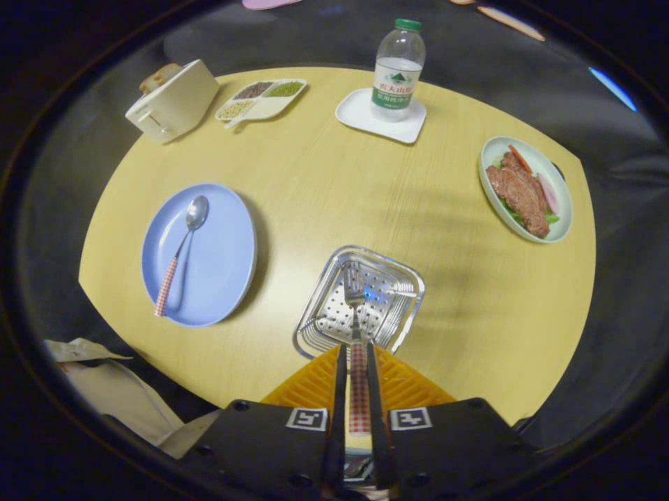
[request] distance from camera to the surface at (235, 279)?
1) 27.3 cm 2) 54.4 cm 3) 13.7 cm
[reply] 1) 27.3 cm
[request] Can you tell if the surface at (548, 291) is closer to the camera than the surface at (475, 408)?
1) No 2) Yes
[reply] 1) No
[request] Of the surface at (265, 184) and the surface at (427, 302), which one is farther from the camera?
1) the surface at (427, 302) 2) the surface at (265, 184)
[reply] 2) the surface at (265, 184)
